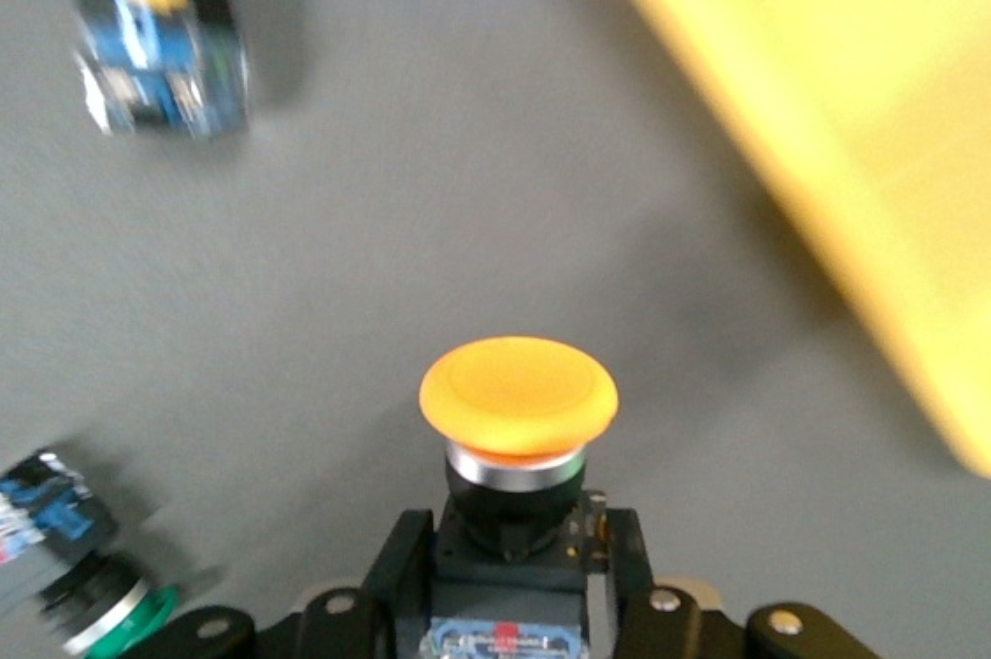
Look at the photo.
what is distance of the yellow-capped button seen at (506, 395) to the camera
In cm, please.
=> 13 cm.
Let's figure out how wide the yellow-capped button seen at (506, 395) is. In cm, please.
=> 4 cm.
Looking at this photo, what's the depth of the yellow tray seen at (897, 51), in cm?
=> 21 cm.
